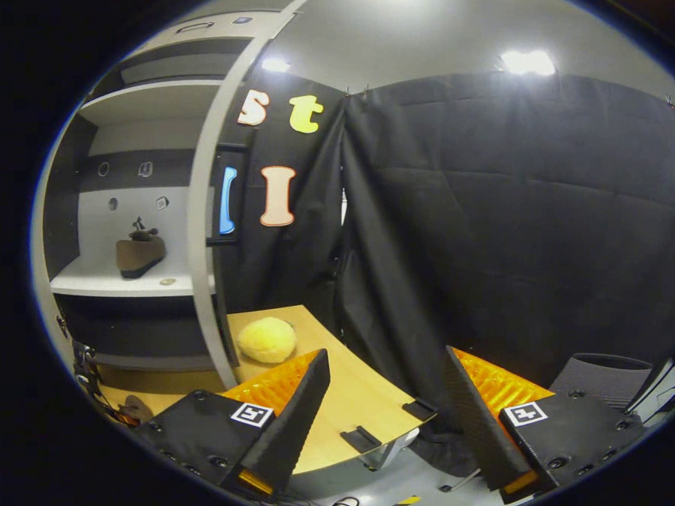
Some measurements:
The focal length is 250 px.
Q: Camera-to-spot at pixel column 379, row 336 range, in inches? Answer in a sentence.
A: The camera is separated from the spot at pixel column 379, row 336 by 39.0 inches.
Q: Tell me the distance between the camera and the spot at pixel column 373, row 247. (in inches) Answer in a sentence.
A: The z-distance from the camera to the spot at pixel column 373, row 247 is 38.3 inches.
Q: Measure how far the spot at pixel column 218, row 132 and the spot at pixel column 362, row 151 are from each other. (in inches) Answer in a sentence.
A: The real-world distance between the spot at pixel column 218, row 132 and the spot at pixel column 362, row 151 is approximately 40.0 inches.
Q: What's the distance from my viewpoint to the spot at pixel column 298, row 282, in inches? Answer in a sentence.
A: The z-distance from the camera to the spot at pixel column 298, row 282 is 44.7 inches.
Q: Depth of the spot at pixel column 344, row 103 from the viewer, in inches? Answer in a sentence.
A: The spot at pixel column 344, row 103 has a depth from the camera of 46.5 inches.
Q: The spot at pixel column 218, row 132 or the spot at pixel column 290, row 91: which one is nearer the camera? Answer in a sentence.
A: In this photo, of the spot at pixel column 218, row 132 and the spot at pixel column 290, row 91, the one closer to the camera is the spot at pixel column 218, row 132.
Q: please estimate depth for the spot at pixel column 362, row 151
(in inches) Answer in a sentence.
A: The camera is separated from the spot at pixel column 362, row 151 by 41.0 inches.
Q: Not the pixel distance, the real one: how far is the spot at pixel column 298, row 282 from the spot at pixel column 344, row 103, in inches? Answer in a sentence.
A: In the real scene, the spot at pixel column 298, row 282 and the spot at pixel column 344, row 103 are separated by 47.1 inches, point to point.
